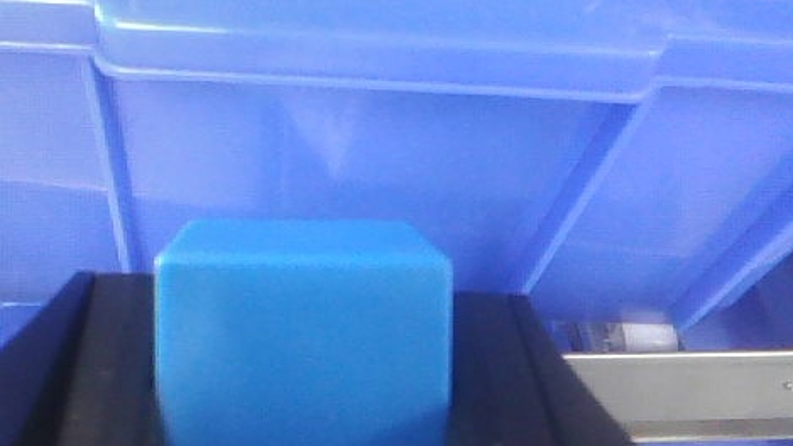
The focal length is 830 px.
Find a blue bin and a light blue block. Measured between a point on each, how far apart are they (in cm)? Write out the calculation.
Blue bin: pixel (562, 66), depth ≈ 18.2 cm
Light blue block: pixel (303, 337), depth ≈ 9.5 cm
Gap in the image plane ≈ 7.2 cm
Depth gap = 18.2 - 9.5 = 8.7 cm
Total distance = √(gap in the image plane² + depth gap²) = √(7.2² + 8.7²) = 11.3 cm
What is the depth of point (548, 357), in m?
0.099
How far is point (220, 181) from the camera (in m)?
0.246
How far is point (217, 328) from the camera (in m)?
0.094
